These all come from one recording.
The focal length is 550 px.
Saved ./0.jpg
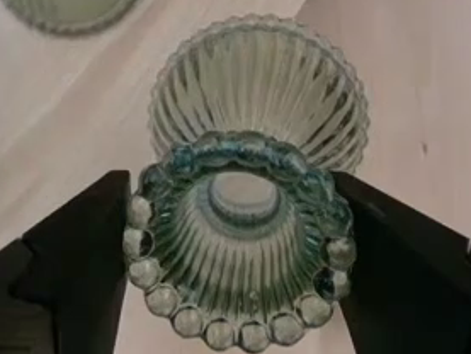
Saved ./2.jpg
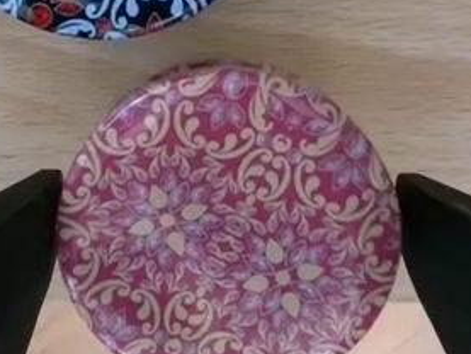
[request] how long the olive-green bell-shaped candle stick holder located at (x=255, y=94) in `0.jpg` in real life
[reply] around 5.9 cm
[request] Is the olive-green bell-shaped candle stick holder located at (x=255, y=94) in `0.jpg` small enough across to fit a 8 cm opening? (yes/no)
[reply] yes
